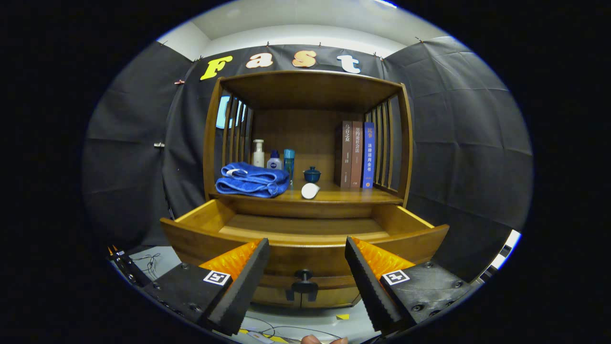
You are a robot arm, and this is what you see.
- the matching brown drawer seen at (305, 255) to the lone wooden cabinet seen at (305, 91) dist: 52 centimeters
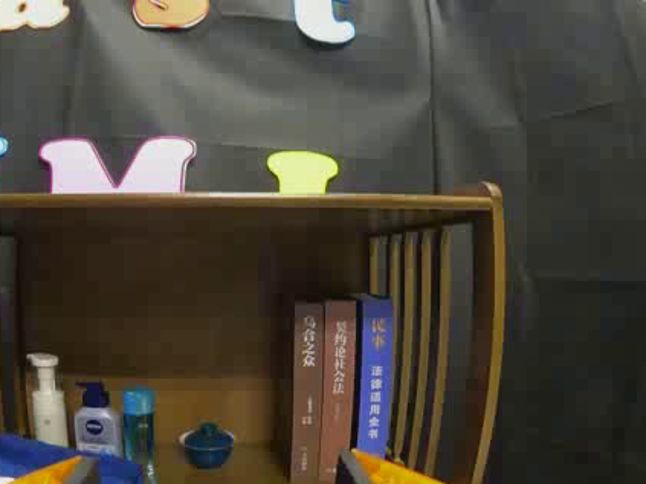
- point (38, 301) to point (588, 426) dist: 102 centimeters
